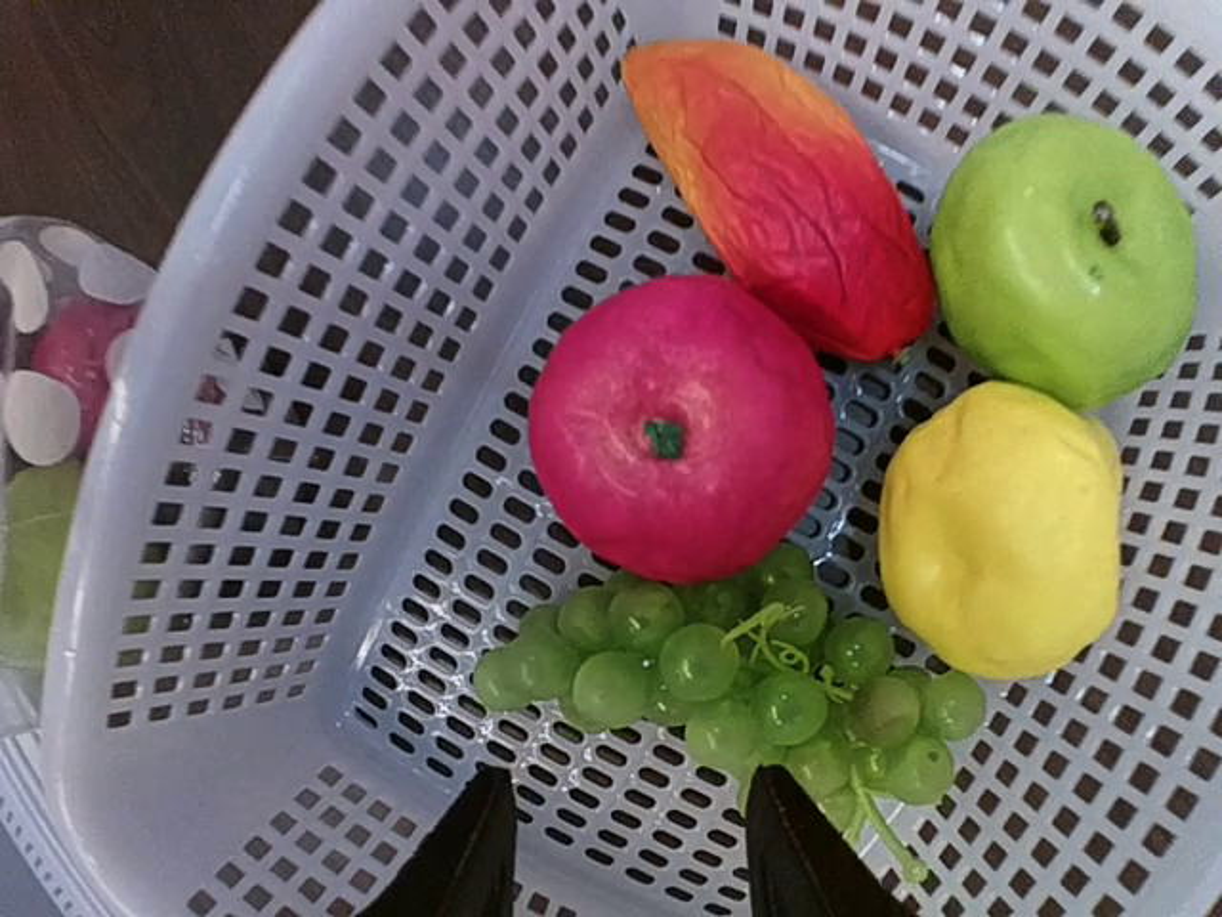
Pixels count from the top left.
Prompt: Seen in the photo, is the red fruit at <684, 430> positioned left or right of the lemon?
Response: left

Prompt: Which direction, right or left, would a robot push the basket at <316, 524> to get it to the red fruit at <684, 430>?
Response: right

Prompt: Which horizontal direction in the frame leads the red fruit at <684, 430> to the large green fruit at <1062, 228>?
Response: right

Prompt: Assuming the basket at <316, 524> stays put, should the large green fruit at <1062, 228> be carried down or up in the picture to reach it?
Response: down

